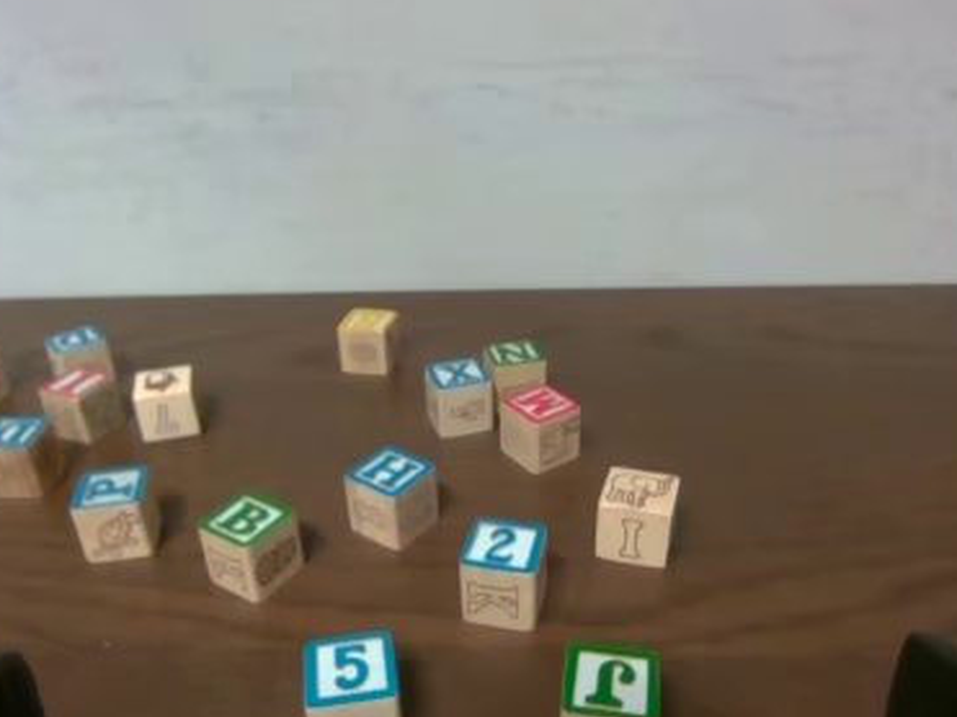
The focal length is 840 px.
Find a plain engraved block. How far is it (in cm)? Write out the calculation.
Pixel: (643, 491)
Edge pixels: (628, 563), (643, 471)
Size in the image = √((643 − 628)² + (563 − 471)²) = 93 px
Physical size ≈ 3.9 cm
Distance from the camera = focal length × physical size ÷ size in the image = 840 × 3.9 ÷ 93 = 35.2 cm
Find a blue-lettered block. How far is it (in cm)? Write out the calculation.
Pixel: (114, 504)
Edge pixels: (110, 471), (120, 558)
Size in the image = √((120 − 110)² + (558 − 471)²) = 88 px
Physical size ≈ 3.9 cm
Distance from the camera = focal length × physical size ÷ size in the image = 840 × 3.9 ÷ 88 = 37.2 cm
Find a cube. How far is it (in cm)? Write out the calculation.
Pixel: (390, 486)
Edge pixels: (390, 447), (390, 548)
Size in the image = 548 − 447 = 101 px
Physical size ≈ 4.5 cm
Distance from the camera = focal length × physical size ÷ size in the image = 840 × 4.5 ÷ 101 = 37.4 cm
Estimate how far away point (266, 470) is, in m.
0.430
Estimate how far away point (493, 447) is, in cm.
43.9
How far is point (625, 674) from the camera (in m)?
0.269
